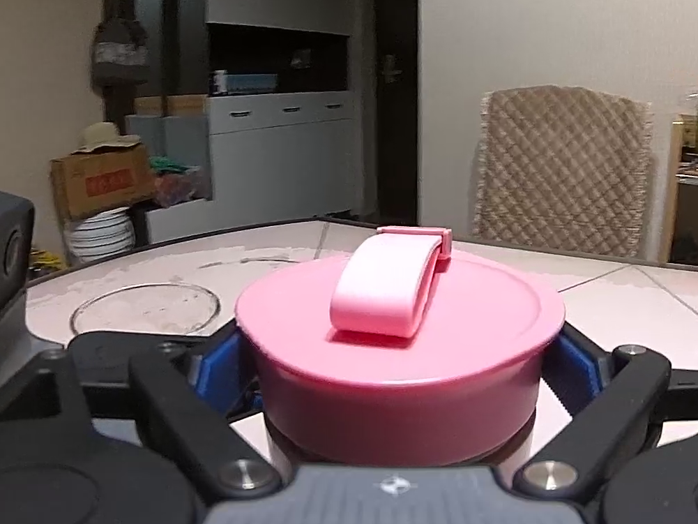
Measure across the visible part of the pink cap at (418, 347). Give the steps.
Real span ≈ 6.6 cm
Edge pixels: (249, 347), (546, 347)
Span in the image = 546 − 249 = 297 px
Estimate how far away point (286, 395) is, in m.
0.106
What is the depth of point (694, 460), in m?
0.052
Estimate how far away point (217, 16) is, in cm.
230.1
